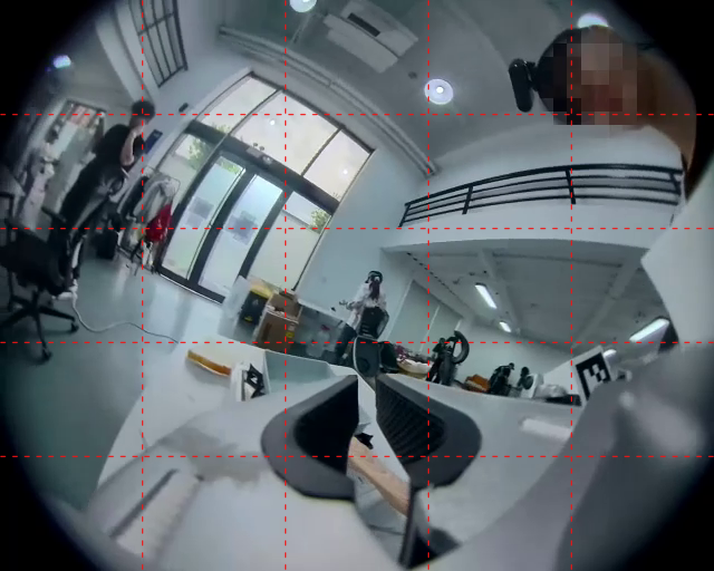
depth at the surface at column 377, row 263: 371 centimetres
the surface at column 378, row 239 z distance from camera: 363 centimetres
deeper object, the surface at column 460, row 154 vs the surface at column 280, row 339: the surface at column 460, row 154
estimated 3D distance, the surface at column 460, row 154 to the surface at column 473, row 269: 257 centimetres
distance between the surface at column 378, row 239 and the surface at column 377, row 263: 55 centimetres
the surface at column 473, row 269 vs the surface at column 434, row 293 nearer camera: the surface at column 473, row 269
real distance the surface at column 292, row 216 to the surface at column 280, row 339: 226 centimetres
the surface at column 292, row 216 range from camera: 300 centimetres
